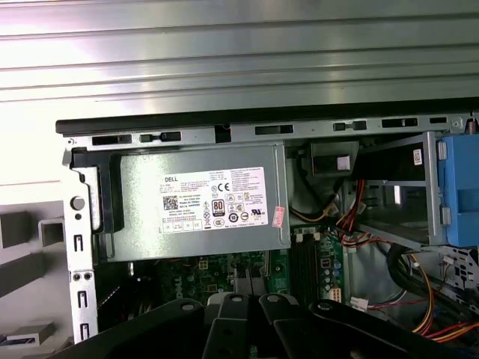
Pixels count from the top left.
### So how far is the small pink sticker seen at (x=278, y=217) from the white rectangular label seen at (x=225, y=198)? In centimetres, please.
It comes to 4.1 cm.

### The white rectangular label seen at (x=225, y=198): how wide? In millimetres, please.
About 42 mm across.

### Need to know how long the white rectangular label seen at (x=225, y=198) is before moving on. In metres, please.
I'd guess 0.076 m.

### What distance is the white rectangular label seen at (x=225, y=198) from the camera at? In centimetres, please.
21.6 cm from the camera.

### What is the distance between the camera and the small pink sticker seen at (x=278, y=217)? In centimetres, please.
About 21.8 cm.

